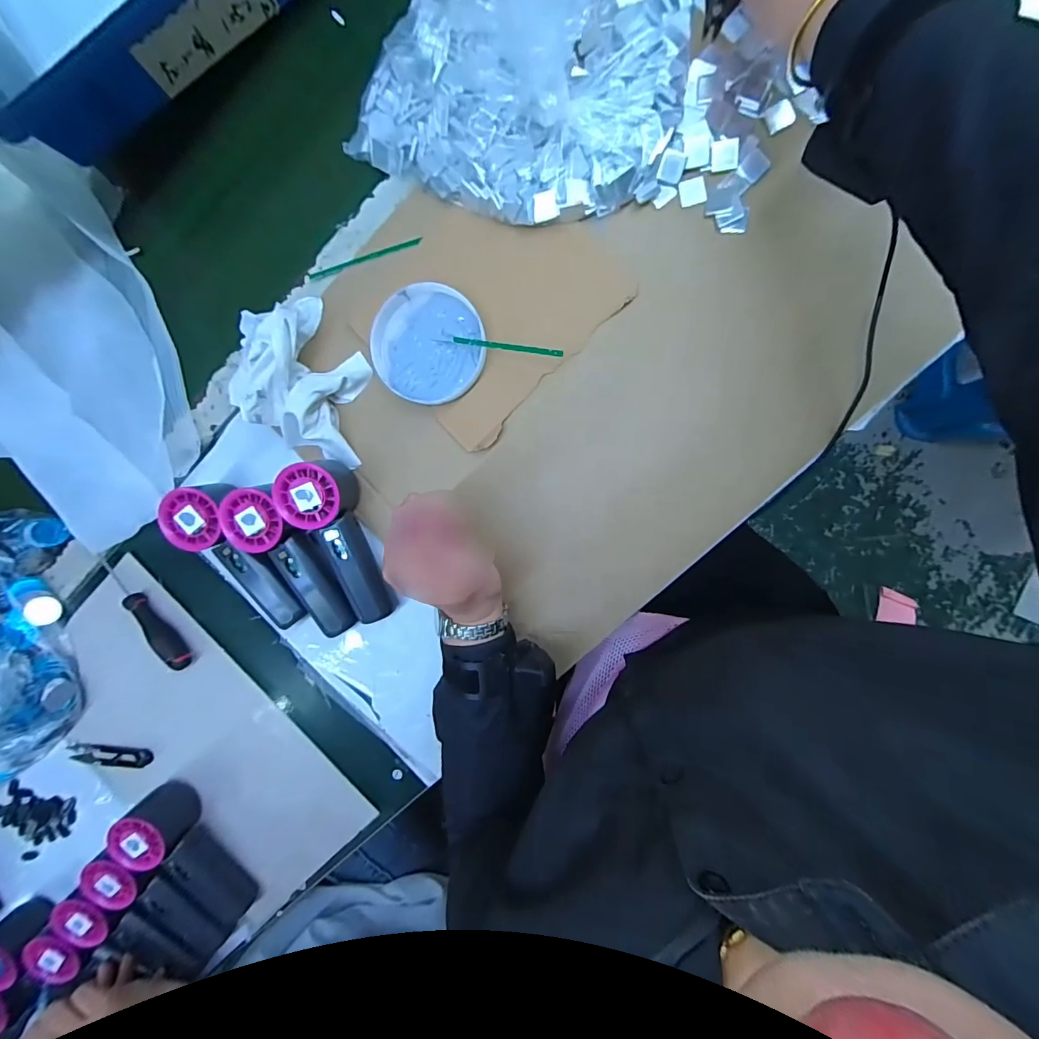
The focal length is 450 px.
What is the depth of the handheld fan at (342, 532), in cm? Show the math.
Endpoints: (287, 467), (393, 611)
True size ≈ 16.4 cm
Size in the image = √((393 − 287)² + (611 − 467)²) = 179 px
Depth = focal length × true size ÷ size in the image = 450 × 16.4 ÷ 179 = 41.2 cm
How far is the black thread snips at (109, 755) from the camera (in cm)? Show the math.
Endpoints: (66, 749), (154, 757)
True size ≈ 9.6 cm
Size in the image = √((154 − 66)² + (757 − 749)²) = 88 px
Depth = focal length × true size ÷ size in the image = 450 × 9.6 ÷ 88 = 49.1 cm
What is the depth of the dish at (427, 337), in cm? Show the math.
Endpoints: (427, 282), (427, 405)
True size ≈ 11.1 cm
Size in the image = 405 − 282 = 123 px
Depth = focal length × true size ÷ size in the image = 450 × 11.1 ÷ 123 = 40.6 cm
